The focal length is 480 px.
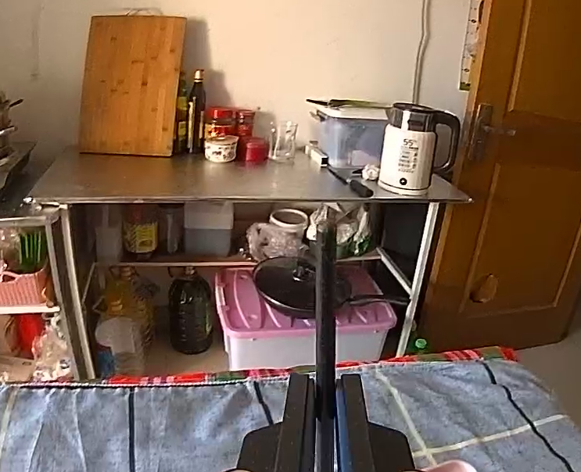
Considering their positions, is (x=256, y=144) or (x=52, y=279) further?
(x=256, y=144)

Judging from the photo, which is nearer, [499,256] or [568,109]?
[568,109]

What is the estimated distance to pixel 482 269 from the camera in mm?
1612

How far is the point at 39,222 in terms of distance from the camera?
3.471ft

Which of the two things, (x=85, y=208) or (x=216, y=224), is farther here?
(x=216, y=224)

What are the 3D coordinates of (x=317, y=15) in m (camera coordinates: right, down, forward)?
(0.080, -0.736, 1.481)

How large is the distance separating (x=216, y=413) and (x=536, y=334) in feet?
5.741

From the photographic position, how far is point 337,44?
1532mm

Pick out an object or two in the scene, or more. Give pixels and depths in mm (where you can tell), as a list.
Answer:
- metal kitchen rack [249,178]: 1339 mm
- blue checked cloth [84,458]: 452 mm
- kettle [416,147]: 1246 mm
- wooden door [545,91]: 1362 mm
- thin dark chopstick [323,295]

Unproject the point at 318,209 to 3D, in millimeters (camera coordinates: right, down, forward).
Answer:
(96, -92, 1643)

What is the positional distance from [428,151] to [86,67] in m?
1.066

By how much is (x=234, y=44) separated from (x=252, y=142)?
335mm

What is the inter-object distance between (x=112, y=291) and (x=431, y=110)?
3.691 ft

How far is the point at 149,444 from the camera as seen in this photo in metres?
0.486

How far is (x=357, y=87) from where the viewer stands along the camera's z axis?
161.2cm

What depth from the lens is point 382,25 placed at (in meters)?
1.536

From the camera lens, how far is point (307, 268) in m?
1.450

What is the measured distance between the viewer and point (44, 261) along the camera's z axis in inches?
45.77
